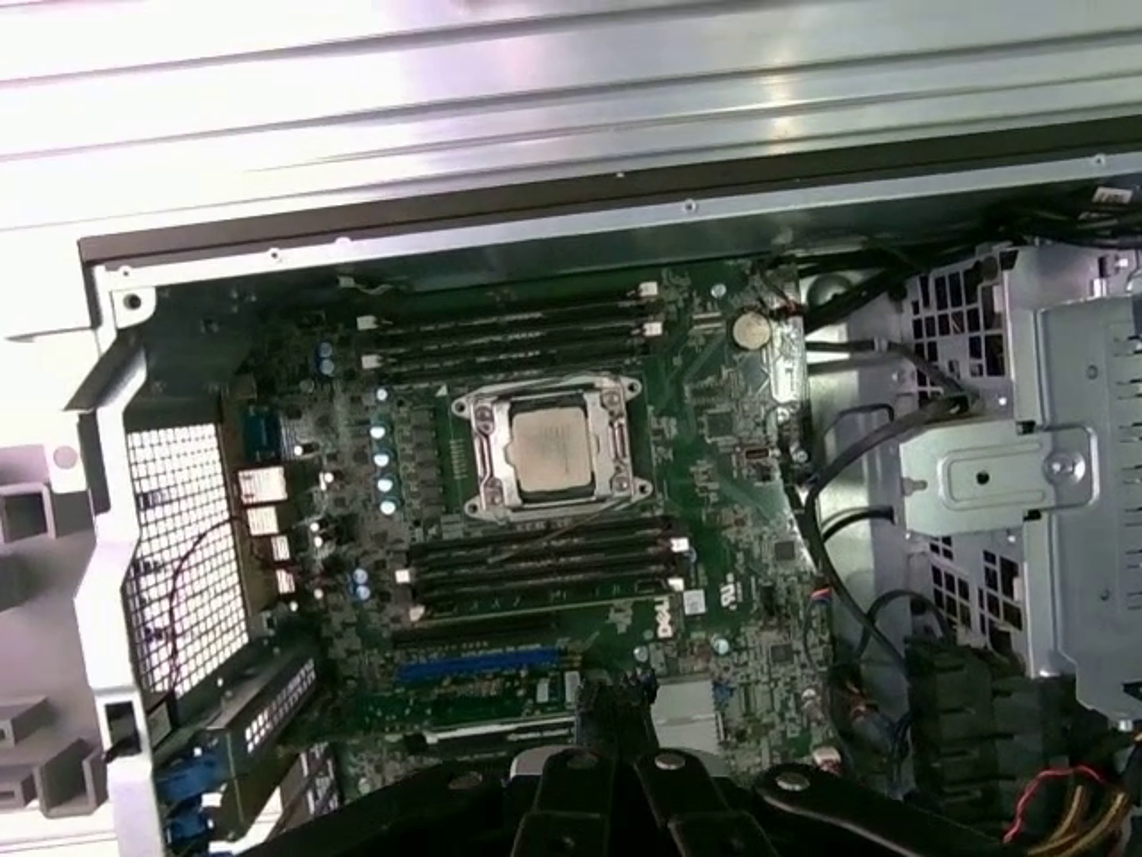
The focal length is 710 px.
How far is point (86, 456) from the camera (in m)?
0.251
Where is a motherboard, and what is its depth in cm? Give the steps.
Position in the image: (548, 465)
Opposite edges: (263, 541), (791, 515)
Span in pixels = sqrt((791 - 263)**2 + (541 - 515)**2) = 529 px
Actual span ~ 28.7 cm
Distance = focal length * actual span / span in pixels = 710 * 28.7 / 529 = 38.5 cm
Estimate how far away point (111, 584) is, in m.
0.241
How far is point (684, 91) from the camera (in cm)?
39.2
